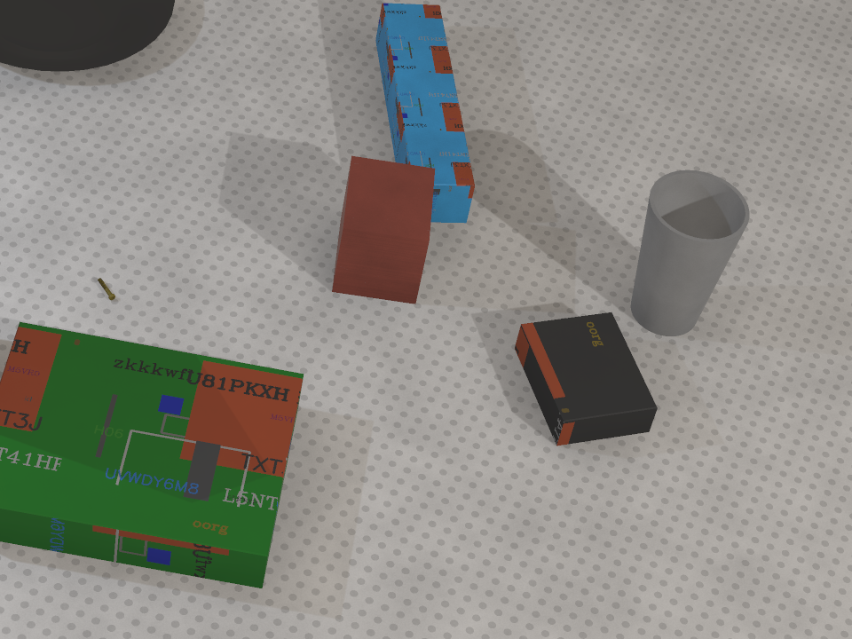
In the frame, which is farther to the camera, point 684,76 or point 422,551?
point 684,76

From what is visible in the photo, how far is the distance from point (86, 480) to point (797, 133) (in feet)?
2.242

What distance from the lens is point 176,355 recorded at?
1.454m

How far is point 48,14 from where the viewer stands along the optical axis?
1.712 m

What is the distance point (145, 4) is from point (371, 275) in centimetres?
33.2

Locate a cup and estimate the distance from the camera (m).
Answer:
(681, 258), 1.515 m

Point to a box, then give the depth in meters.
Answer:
[585,378], 1.507 meters

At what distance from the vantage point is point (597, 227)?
1649 mm

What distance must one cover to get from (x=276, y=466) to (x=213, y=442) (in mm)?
44

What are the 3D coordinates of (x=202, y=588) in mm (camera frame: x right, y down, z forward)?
(-139, 168, 1375)

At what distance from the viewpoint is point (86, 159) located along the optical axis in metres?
1.617

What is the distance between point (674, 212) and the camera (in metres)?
1.566

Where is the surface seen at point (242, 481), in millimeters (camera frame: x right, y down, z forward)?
(-116, 102, 1392)

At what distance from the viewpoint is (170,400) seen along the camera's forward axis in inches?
56.20

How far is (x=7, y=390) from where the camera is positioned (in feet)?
4.634

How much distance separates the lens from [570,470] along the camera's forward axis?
1.485 meters

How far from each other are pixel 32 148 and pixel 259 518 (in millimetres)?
393

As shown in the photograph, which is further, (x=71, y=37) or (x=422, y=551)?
(x=71, y=37)
